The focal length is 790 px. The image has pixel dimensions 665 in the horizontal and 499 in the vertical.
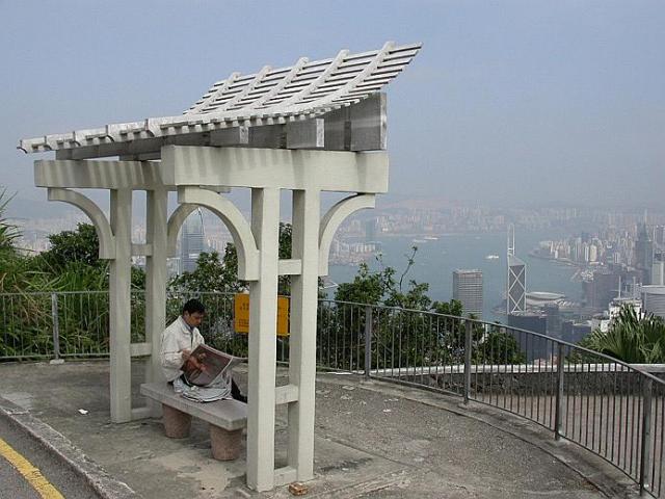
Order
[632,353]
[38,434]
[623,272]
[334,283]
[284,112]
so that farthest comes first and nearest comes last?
[623,272]
[334,283]
[632,353]
[38,434]
[284,112]

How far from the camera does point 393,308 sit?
401 inches

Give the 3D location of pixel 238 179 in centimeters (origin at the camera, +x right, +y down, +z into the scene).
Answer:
(-72, -54, 608)

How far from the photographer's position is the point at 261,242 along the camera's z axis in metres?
6.22

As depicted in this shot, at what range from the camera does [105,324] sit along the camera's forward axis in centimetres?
1303

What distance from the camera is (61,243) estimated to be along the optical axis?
16.7m

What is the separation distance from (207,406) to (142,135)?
8.97 ft

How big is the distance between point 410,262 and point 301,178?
34.4ft

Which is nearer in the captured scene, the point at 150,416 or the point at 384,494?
the point at 384,494

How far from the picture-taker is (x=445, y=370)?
1041 cm

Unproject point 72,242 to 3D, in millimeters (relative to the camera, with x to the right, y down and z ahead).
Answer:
(-5485, -142, 16703)

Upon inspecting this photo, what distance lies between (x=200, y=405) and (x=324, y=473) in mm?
1301

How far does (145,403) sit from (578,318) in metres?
29.6

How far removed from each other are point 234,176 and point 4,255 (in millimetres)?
9161

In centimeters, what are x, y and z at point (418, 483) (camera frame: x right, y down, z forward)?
(72, 196, 664)

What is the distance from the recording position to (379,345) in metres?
12.2

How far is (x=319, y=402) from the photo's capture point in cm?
932

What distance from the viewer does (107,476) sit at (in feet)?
21.3

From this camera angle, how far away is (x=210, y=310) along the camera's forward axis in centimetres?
1245

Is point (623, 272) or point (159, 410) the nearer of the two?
point (159, 410)

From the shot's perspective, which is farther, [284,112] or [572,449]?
[572,449]

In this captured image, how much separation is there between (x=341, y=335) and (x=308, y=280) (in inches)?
230

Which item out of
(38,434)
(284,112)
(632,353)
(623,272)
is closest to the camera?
(284,112)
